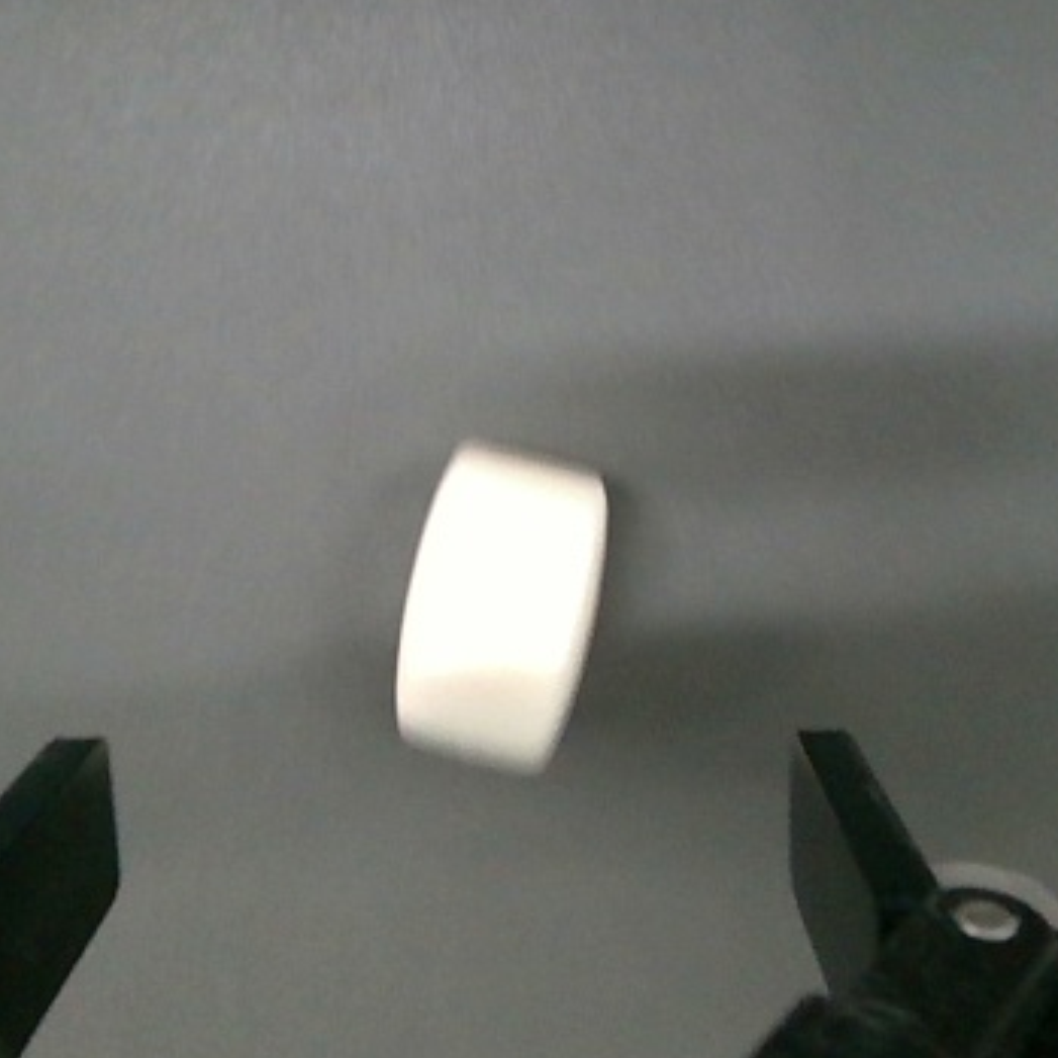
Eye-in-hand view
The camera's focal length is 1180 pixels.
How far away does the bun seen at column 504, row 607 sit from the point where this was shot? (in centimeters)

Estimated at 22.0 cm.

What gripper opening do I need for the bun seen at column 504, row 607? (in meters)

That'd be about 0.036 m.

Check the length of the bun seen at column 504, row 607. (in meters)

0.061 m end to end.

